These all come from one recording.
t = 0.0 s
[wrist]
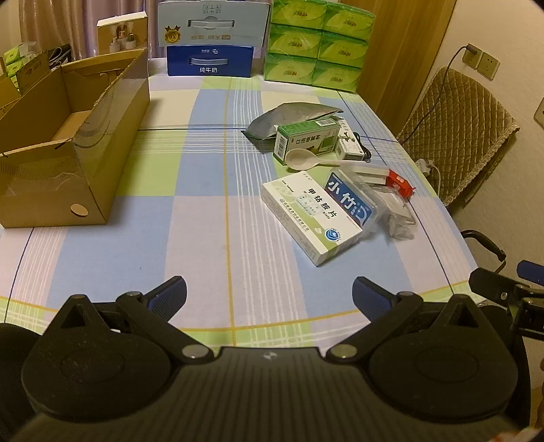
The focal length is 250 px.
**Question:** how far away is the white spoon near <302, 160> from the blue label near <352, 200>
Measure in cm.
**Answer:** 12.6cm

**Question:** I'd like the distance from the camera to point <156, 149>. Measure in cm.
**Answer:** 37.0cm

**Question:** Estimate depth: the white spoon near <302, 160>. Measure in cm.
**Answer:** 38.8cm

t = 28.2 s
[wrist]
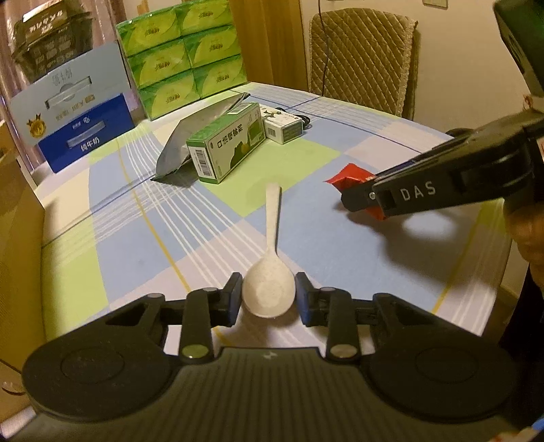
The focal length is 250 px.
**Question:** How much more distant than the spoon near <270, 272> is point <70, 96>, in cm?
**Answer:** 19.3cm

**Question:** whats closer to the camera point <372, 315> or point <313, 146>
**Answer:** point <372, 315>

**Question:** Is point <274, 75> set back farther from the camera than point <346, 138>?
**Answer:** yes

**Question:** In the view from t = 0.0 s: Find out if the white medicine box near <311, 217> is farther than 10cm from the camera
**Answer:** yes

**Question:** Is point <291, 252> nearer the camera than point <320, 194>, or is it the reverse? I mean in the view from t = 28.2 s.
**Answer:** point <291, 252>

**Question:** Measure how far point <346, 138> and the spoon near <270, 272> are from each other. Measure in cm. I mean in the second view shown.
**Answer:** 23.1cm

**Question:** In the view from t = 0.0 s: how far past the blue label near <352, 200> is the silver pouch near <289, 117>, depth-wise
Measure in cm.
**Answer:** 11.0cm

